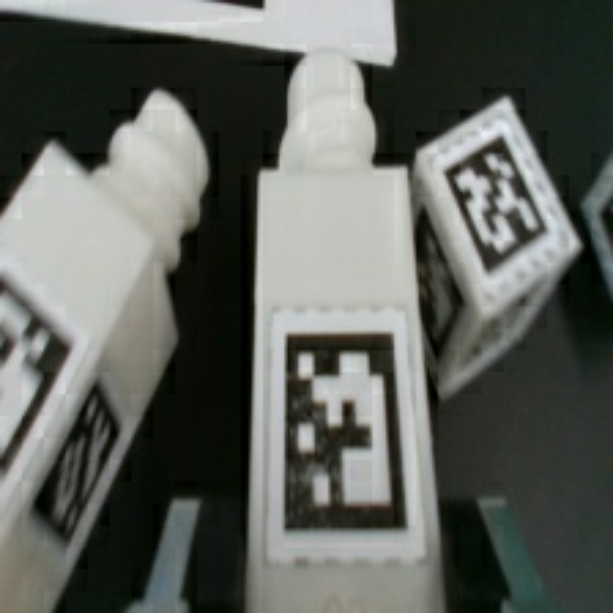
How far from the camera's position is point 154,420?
11.8 centimetres

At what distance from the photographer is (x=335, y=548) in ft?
0.225

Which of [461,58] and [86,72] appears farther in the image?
[461,58]

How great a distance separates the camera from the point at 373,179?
8.5 cm

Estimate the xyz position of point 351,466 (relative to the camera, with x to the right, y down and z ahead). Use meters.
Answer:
(0.007, 0.015, 0.071)

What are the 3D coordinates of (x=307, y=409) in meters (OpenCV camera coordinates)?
(-0.001, 0.010, 0.074)

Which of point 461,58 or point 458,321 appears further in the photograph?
point 461,58

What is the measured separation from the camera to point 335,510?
7.0cm

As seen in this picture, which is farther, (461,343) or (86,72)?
(86,72)

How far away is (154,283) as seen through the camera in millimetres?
102

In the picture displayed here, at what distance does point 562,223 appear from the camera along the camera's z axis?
112mm

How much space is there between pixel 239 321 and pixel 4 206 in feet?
0.244

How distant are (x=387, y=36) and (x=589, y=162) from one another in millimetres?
79

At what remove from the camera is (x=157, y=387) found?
120 millimetres

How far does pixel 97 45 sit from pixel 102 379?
0.088 meters

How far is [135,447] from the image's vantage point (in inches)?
4.55

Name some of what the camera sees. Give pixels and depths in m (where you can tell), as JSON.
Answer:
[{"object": "marker board", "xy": [192, 23]}, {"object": "white chair post", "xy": [343, 329], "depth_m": 0.077}]
